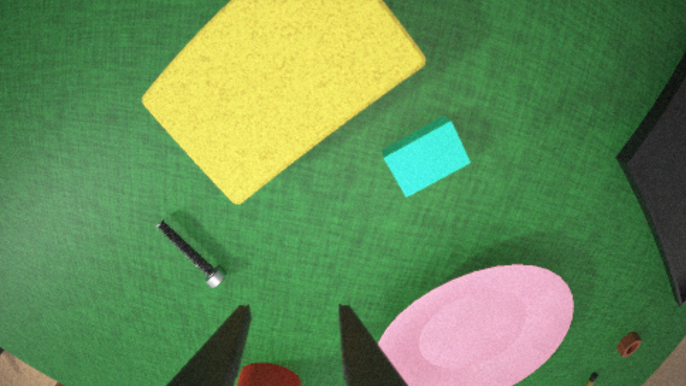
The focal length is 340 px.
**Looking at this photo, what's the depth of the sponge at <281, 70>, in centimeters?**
~13.1 centimetres

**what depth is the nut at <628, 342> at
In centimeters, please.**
~24.3 centimetres

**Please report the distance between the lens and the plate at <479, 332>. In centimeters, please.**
~23.0 centimetres

